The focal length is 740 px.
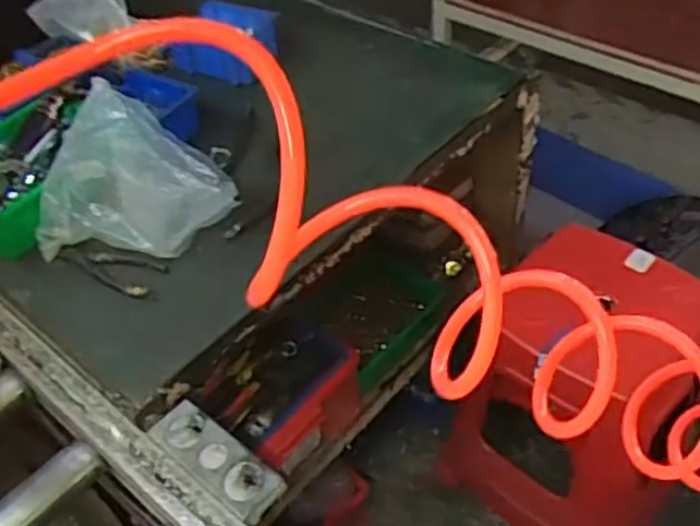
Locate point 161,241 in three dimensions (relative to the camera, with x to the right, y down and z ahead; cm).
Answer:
(-23.0, -2.6, 90.5)

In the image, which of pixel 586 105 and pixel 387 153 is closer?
pixel 387 153

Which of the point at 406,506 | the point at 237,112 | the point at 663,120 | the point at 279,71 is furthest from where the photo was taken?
the point at 663,120

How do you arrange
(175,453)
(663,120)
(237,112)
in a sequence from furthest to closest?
(663,120) > (237,112) > (175,453)

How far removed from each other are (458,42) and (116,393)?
1973 millimetres

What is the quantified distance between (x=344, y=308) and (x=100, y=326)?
56.1 cm

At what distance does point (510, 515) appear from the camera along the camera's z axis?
1.321m

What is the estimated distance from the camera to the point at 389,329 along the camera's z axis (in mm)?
1365

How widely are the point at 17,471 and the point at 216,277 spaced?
2.059 feet

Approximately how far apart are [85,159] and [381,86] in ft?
1.410

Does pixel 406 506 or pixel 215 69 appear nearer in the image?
pixel 215 69

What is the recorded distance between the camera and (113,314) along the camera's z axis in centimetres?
87.4

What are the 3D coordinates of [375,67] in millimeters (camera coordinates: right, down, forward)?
(39, -295, 1112)

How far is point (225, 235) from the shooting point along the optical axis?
94.1cm

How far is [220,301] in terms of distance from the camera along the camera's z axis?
863mm

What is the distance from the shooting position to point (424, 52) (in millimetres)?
1141

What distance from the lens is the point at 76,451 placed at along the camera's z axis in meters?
0.784

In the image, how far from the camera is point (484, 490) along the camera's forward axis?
130.1cm

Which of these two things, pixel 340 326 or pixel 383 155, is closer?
pixel 383 155

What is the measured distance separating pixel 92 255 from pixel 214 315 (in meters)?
0.196

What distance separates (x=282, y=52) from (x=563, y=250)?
553 millimetres

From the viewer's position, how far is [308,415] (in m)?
1.051

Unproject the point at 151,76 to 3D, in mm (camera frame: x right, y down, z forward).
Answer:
(-300, -280, 1115)
